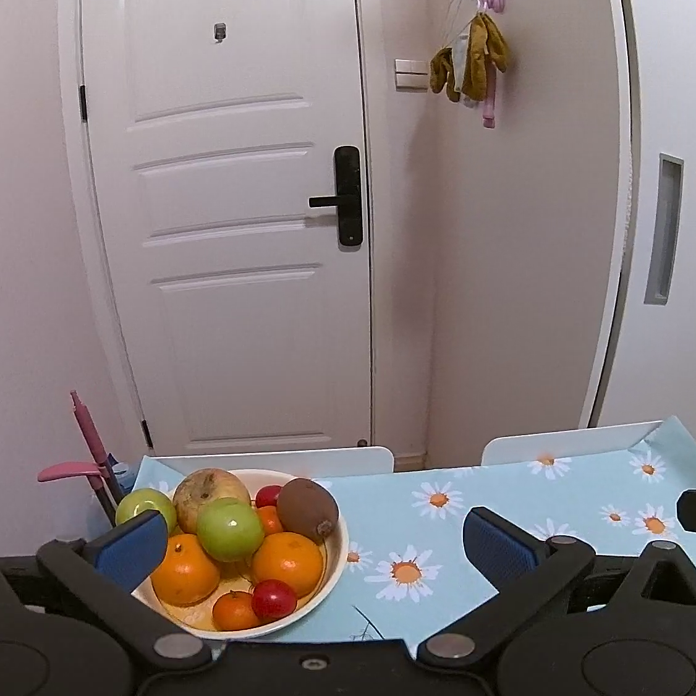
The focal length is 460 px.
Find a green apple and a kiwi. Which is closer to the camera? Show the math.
Green apple: pixel (229, 528), depth ≈ 33.8 cm
Kiwi: pixel (305, 509), depth ≈ 38.8 cm
Comparison: 33.8 < 38.8
Closer: green apple
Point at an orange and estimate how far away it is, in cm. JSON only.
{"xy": [291, 559], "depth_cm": 34.7}
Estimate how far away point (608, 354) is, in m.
0.526
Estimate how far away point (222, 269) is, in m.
1.226
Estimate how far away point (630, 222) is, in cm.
42.9
